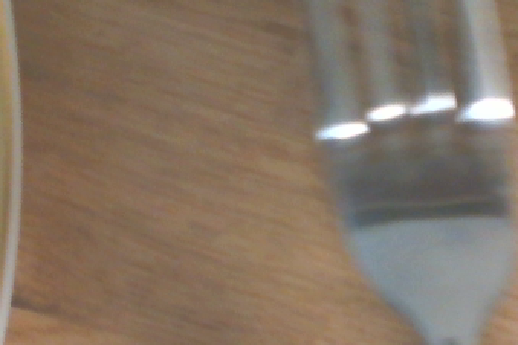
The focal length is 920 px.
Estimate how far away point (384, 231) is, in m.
0.14
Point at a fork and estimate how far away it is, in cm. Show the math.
Position in the image: (417, 157)
Edge pixels: (354, 257), (516, 238)
Apparent span = sqrt((516 - 354)^2 + (257 - 238)^2) = 163 px
Real span ≈ 2.4 cm
Distance = focal length * real span / apparent span = 920 * 2.4 / 163 = 13.5 cm
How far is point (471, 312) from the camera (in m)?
0.14
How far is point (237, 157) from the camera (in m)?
0.14
